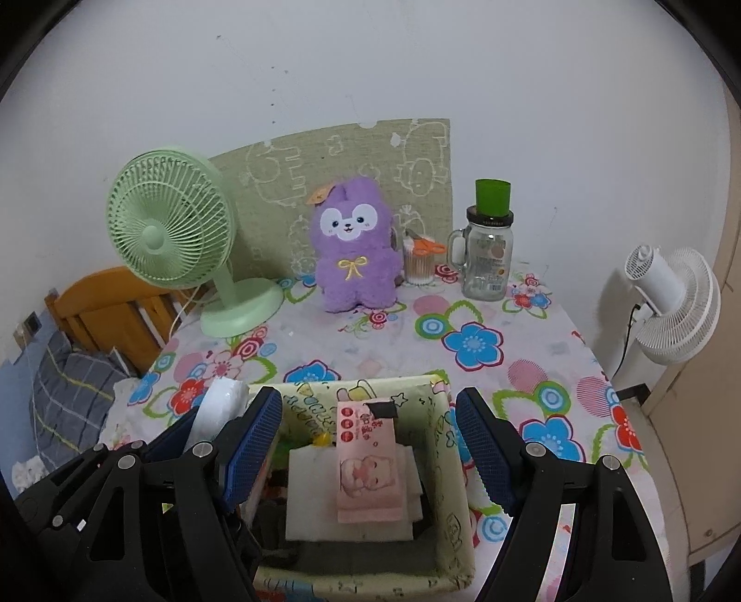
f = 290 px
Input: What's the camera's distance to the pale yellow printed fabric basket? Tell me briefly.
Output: The camera is 21.9 centimeters from the pale yellow printed fabric basket.
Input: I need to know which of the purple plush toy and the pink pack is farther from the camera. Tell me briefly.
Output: The purple plush toy sits farther back.
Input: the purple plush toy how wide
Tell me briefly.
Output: roughly 11.8 centimeters
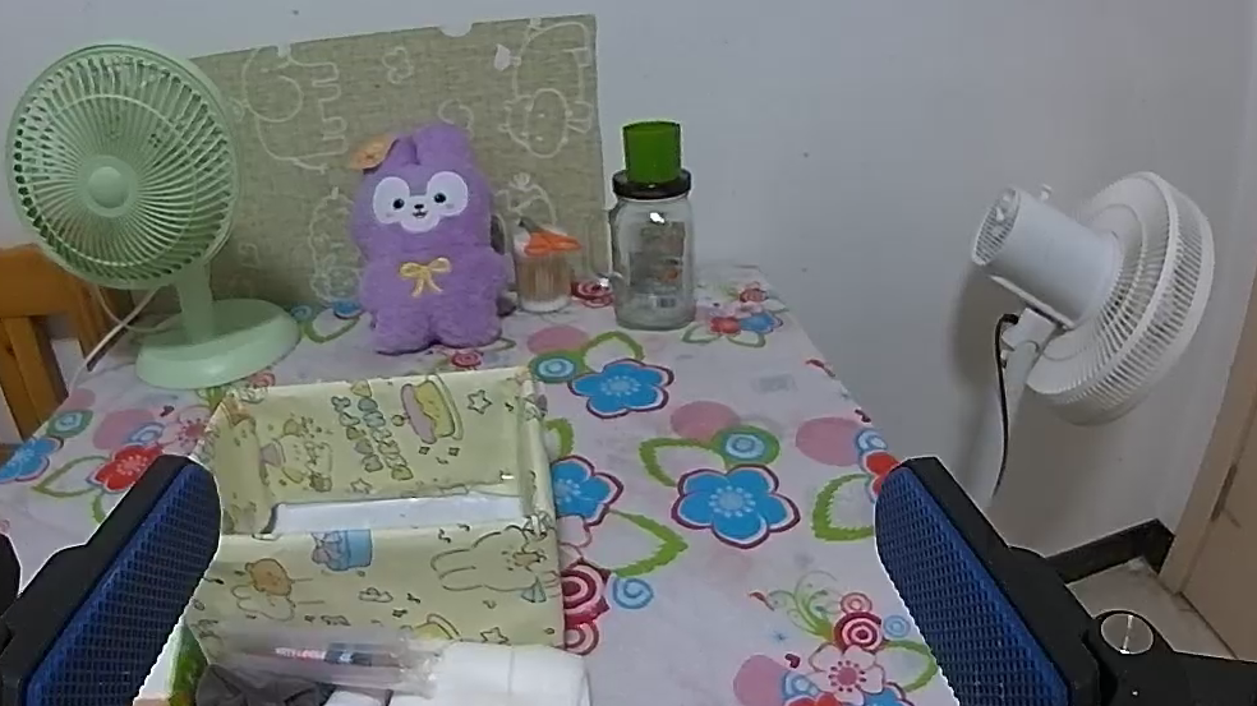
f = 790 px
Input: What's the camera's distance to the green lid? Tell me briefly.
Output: The camera is 67.7 centimeters from the green lid.
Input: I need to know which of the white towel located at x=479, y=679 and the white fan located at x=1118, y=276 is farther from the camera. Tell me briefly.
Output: The white fan sits farther back.
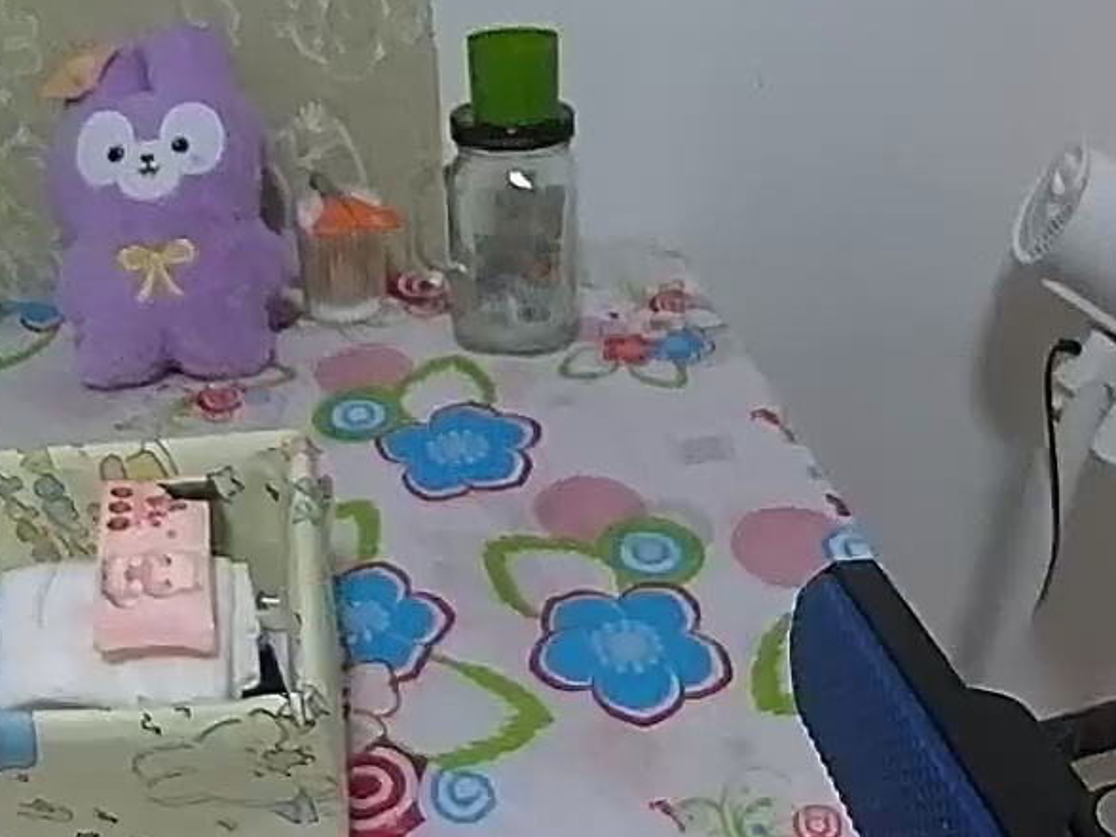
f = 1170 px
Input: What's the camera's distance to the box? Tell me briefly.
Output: The camera is 31.0 centimeters from the box.
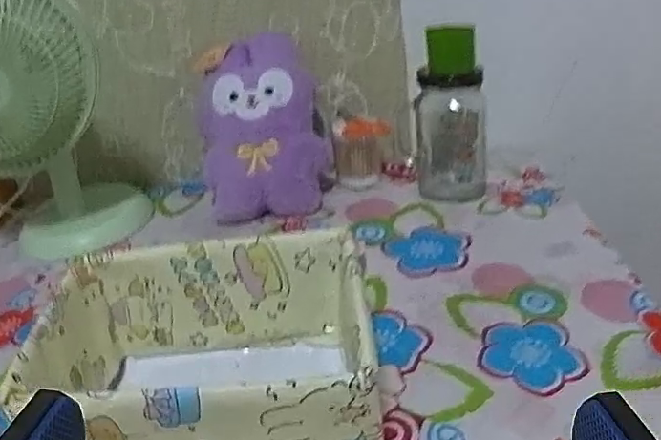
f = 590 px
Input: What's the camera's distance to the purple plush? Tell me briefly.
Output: The camera is 61.9 centimeters from the purple plush.
